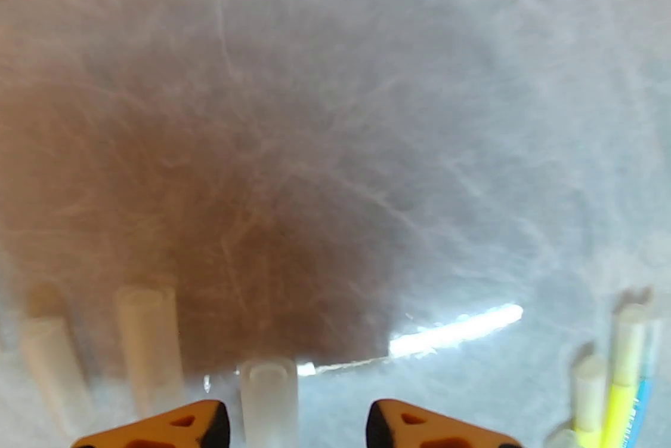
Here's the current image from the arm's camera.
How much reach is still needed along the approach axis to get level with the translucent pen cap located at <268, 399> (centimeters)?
1.0 cm.
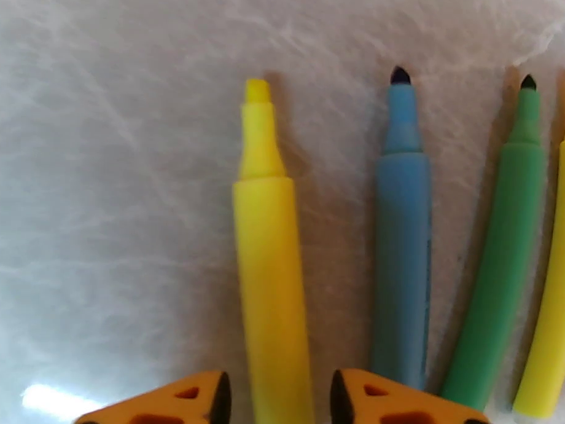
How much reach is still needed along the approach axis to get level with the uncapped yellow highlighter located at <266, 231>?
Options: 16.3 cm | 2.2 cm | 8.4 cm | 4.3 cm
2.2 cm
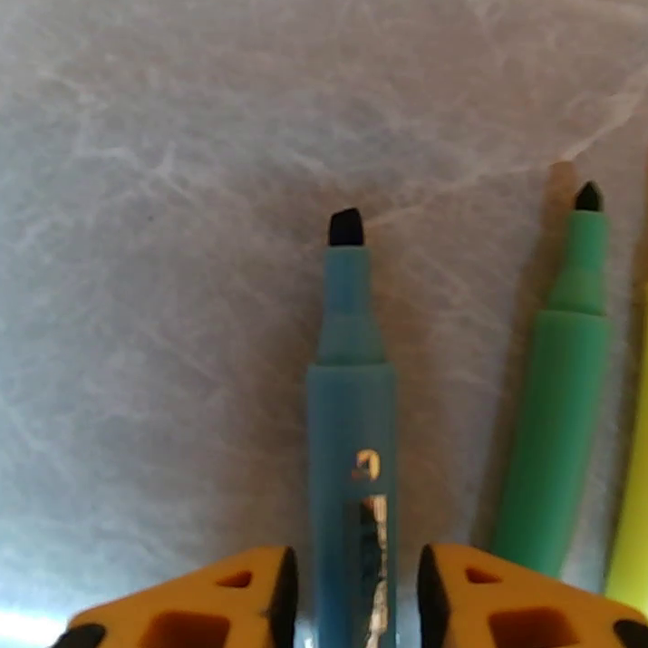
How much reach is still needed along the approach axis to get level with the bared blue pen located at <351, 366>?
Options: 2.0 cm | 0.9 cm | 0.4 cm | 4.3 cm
2.0 cm
